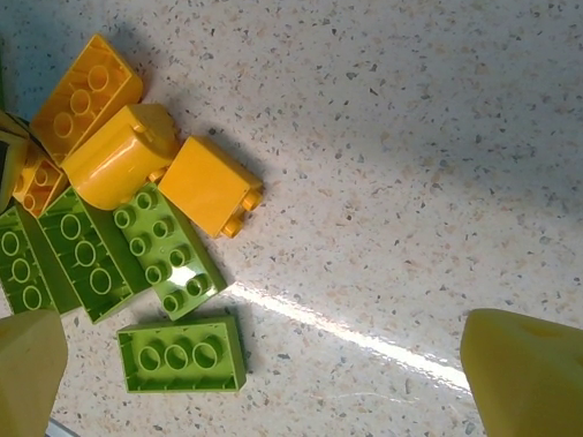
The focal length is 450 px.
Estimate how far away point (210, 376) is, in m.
0.213
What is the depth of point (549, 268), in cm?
16.7
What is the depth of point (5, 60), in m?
0.274
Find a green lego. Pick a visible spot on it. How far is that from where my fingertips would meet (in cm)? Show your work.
Where the fingertips would meet: at (261, 332), depth ~ 9.3 cm
Green lego: at (169, 356), depth ~ 21.9 cm
Ahead = object depth - fingertip depth = 21.9 - 9.3 = 12.6 cm
Right of the fingertips ~ -4.3 cm
Down from the fingertips ~ 5.9 cm
Straight-line distance = sqrt(ahead**2 + right**2 + down**2) = sqrt(12.6**2 + (-4.3)**2 + 5.9**2) = 14.6 cm
